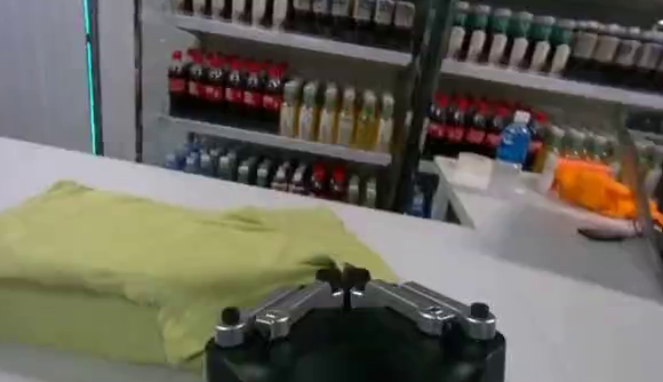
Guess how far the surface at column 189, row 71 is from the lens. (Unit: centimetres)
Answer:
approx. 135.0 cm
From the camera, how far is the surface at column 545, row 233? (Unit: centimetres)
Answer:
approx. 72.1 cm
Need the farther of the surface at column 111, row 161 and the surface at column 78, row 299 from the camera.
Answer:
the surface at column 111, row 161
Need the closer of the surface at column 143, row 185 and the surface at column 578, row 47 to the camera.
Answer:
the surface at column 143, row 185
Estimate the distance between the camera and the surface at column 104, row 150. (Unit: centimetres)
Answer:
approx. 211.3 cm
